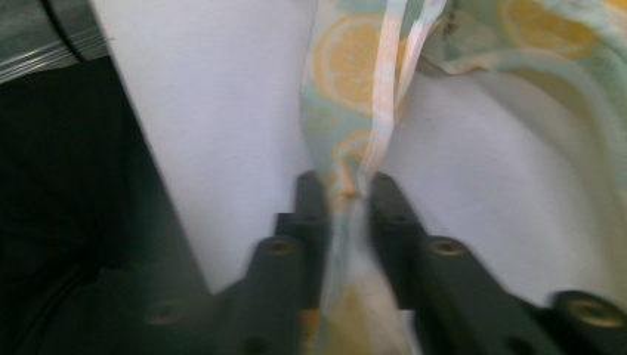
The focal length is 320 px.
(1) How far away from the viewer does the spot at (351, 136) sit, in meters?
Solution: 0.101
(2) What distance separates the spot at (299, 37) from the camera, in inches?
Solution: 6.2
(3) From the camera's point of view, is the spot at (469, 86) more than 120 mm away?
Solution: Yep
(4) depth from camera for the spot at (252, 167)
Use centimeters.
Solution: 14.1
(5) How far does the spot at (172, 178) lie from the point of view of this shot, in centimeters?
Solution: 13.9
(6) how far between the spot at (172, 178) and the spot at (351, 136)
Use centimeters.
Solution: 8.4
